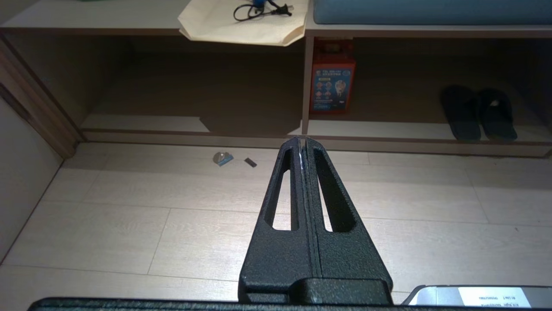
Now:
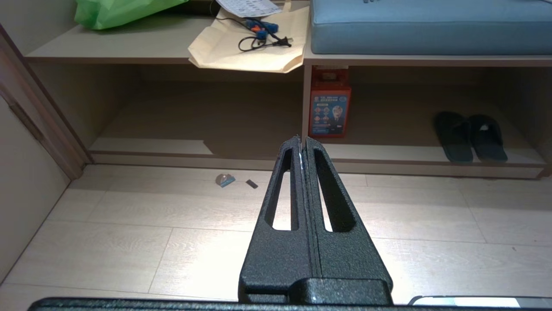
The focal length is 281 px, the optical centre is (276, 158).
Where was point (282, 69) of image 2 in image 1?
[281, 41]
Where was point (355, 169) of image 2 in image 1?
[358, 147]
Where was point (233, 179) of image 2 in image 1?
[231, 157]
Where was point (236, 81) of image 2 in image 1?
[232, 53]
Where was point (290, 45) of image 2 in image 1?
[290, 13]
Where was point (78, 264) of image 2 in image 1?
[76, 246]
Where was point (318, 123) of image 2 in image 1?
[320, 99]
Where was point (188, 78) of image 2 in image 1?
[182, 49]
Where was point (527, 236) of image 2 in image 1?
[530, 217]
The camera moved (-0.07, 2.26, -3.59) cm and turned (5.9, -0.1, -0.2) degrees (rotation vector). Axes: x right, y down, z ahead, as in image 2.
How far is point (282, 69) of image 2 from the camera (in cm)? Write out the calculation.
Same point in image 1: (281, 41)
Lens distortion: small
Without the rotation = (281, 41) rotated by (-5.9, 0.1, 0.2) degrees = (282, 74)
Disparity in y = 74 − 69 = 5 px, too small to triangulate
Estimated depth ≈ 68.5 cm
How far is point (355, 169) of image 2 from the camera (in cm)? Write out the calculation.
Same point in image 1: (358, 147)
Lens distortion: small
Without the rotation = (358, 147) rotated by (-5.9, 0.1, 0.2) degrees = (359, 176)
Disparity in y = 176 − 169 = 7 px, too small to triangulate
Estimated depth ≈ 99.3 cm
